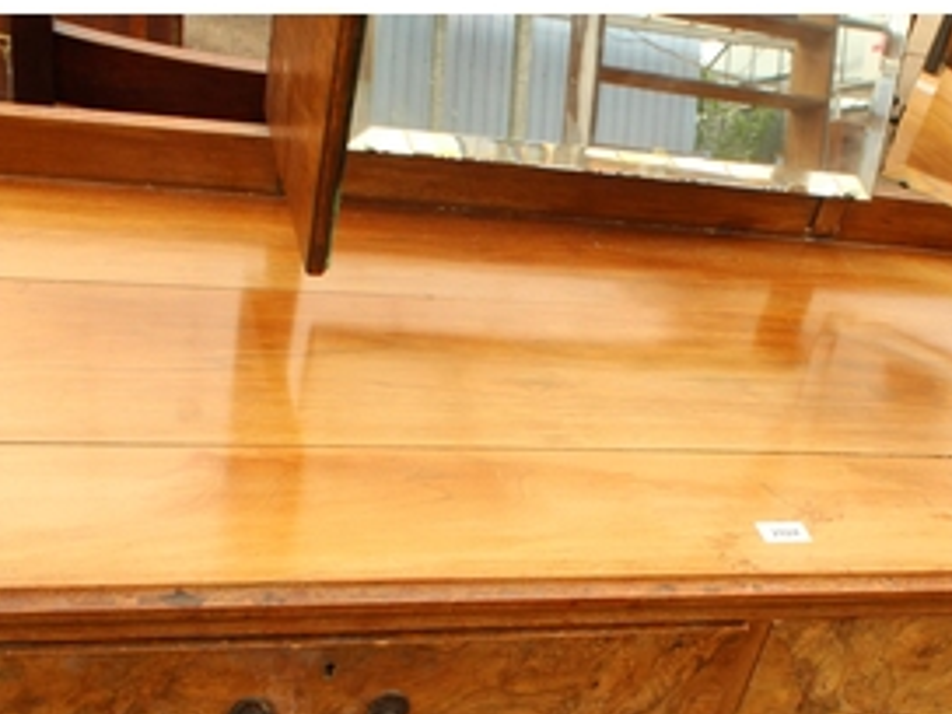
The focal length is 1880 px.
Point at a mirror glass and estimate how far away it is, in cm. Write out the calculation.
Position in the image: (638, 92)
Endpoints: (358, 85), (897, 99)
Size in pixels = √((897 - 358)² + (99 - 85)²) = 539 px
Actual size ≈ 43.5 cm
Depth = focal length × actual size / size in pixels = 1880 × 43.5 / 539 = 151.7 cm
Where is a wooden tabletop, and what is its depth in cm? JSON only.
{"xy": [491, 411], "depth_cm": 136.9}
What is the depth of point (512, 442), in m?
1.34
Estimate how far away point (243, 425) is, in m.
1.29
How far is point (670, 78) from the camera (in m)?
1.52
